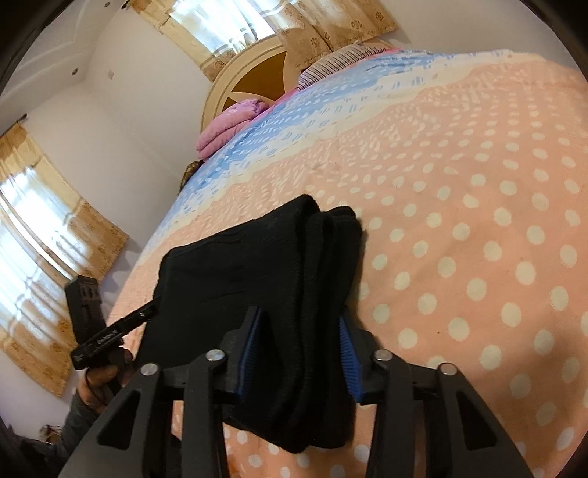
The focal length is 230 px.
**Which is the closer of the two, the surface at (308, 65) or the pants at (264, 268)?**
pants at (264, 268)

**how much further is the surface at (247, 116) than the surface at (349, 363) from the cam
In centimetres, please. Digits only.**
128.3

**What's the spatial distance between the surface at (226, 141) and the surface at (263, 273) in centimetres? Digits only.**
162.4

